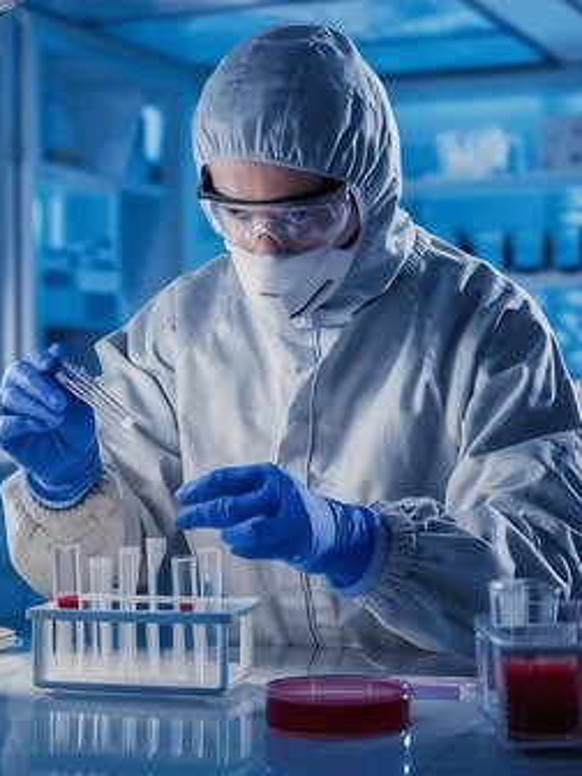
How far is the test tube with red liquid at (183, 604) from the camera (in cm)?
141.8
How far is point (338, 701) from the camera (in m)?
1.210
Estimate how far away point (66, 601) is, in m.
1.402
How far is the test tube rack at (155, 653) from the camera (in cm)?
137.3
